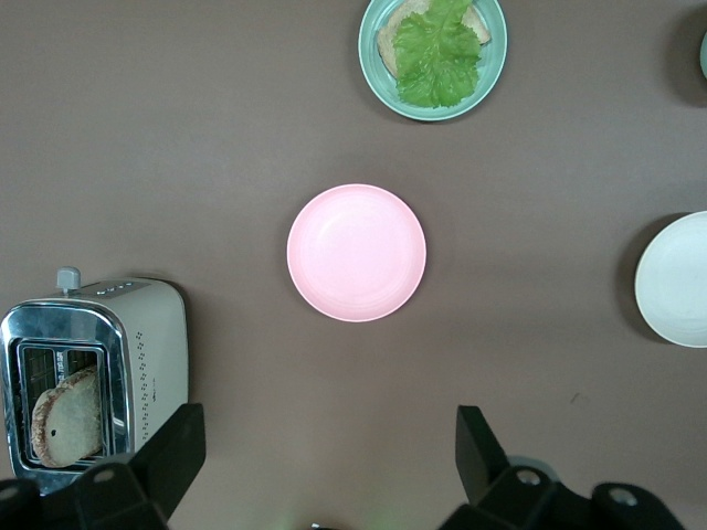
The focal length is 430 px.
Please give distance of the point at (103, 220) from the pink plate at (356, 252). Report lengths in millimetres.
around 387 millimetres

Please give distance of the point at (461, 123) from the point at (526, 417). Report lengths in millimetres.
around 460 millimetres

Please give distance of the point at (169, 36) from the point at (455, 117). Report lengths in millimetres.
around 423 millimetres

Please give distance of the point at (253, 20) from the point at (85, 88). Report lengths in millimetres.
around 265 millimetres

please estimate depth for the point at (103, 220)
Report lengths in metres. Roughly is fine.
around 0.64 metres

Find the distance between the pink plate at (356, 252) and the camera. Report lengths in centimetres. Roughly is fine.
around 63 centimetres

